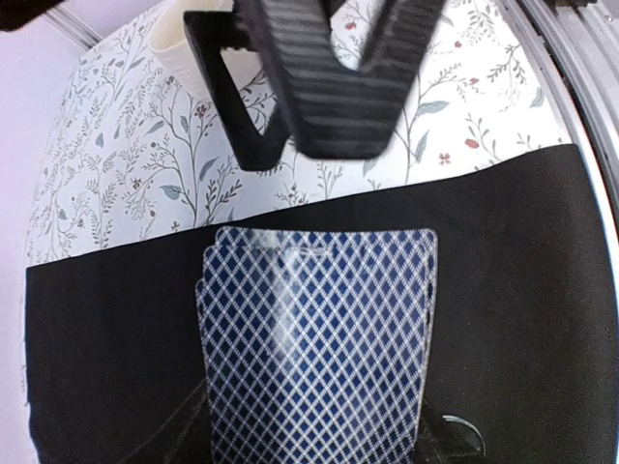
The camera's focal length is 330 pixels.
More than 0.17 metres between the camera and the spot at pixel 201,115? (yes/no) Yes.
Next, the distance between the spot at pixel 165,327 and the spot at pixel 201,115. I'd say 0.213 metres.
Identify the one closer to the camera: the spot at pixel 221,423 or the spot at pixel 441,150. I'd say the spot at pixel 221,423.
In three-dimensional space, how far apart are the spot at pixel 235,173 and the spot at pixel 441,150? Estimated: 0.172 metres.
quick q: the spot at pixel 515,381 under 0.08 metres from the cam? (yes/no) No.
